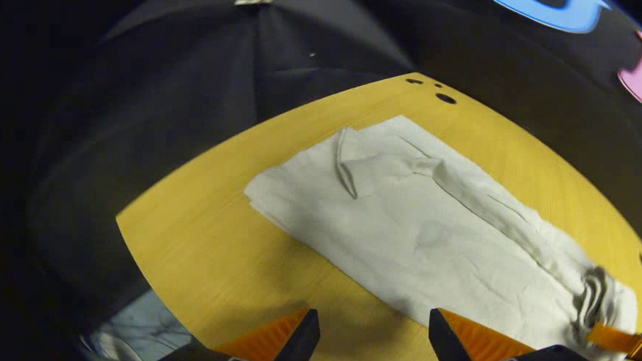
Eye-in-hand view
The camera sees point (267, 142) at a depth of 30cm.
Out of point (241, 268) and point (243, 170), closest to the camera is point (241, 268).
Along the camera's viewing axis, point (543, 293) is 14cm out.
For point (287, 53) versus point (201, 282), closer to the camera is point (201, 282).
